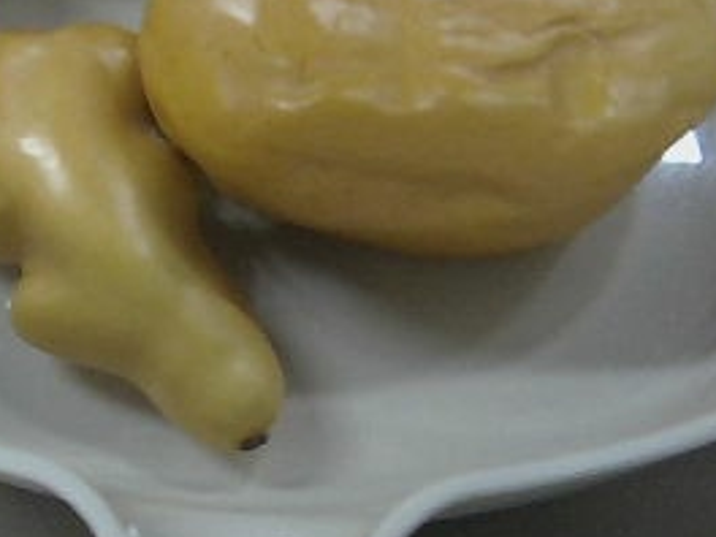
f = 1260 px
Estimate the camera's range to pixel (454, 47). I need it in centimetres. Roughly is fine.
19 centimetres
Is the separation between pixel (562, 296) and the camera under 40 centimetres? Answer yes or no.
yes
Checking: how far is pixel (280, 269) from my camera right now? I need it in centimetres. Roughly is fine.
23 centimetres
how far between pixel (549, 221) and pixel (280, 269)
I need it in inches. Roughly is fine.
2 inches
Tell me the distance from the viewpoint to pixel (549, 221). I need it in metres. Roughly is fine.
0.21 metres
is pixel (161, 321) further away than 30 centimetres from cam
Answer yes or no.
no
